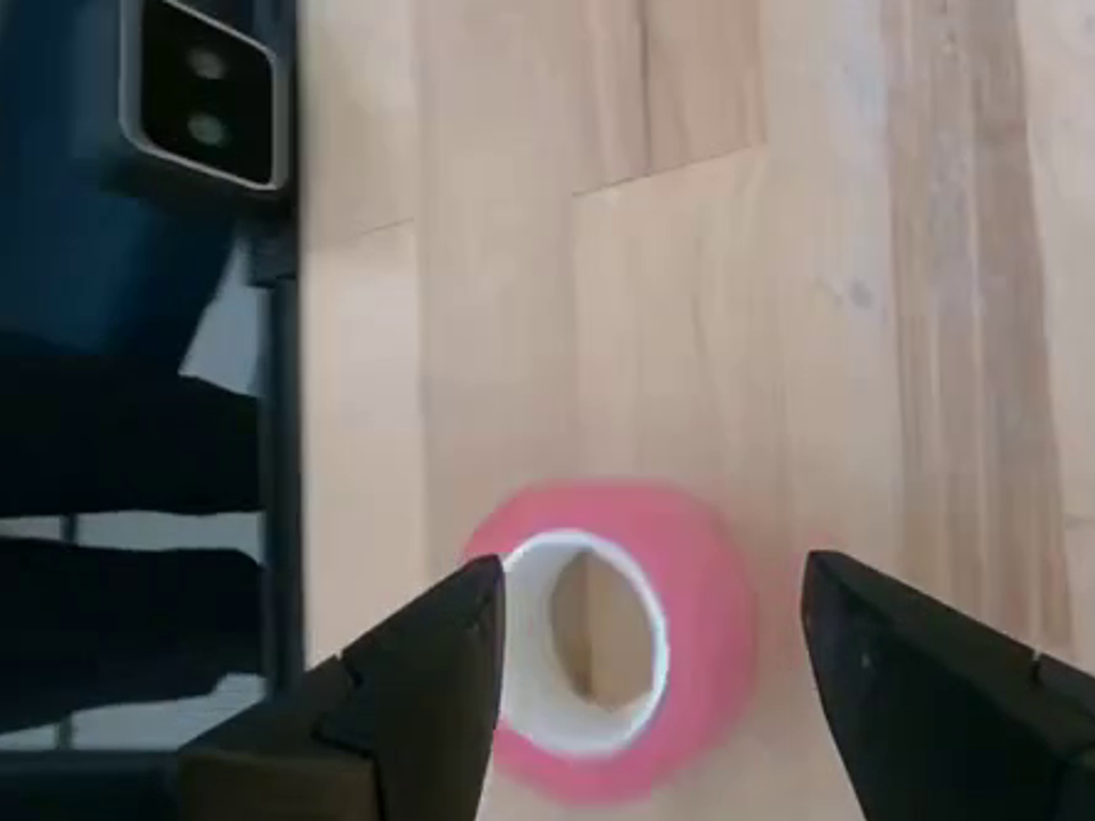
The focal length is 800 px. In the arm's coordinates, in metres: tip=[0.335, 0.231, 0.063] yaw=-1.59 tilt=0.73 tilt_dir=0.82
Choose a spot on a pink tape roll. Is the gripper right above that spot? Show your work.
Pink tape roll: at (580, 750)
Going straight down, the gripper lands at: (790, 570)
Error right in the image ≈ -0.032 m
Error up in the image ≈ -0.034 m
Image right, in the arm's axes = (cos(yaw), sin(yaw)) = (cos(-1.59), sin(-1.59)) = (-0.019, -1.000)
Image up, in the arm's axes = (-sin(yaw), cos(yaw)) = (1.000, -0.019)
Move = error right · image right + error up · image up = -0.032 · (-0.019, -1.000) + (-0.034) · (1.000, -0.019) = (-0.033, 0.033) m
New position = tip + move = (0.335, 0.231) + (-0.033, 0.033) = (0.302, 0.264) m
Length of the move = √((-0.033)² + 0.033²) = 0.047 m
Lined up (within 0.02 m)? 0.047 ≥ 0.02, so no
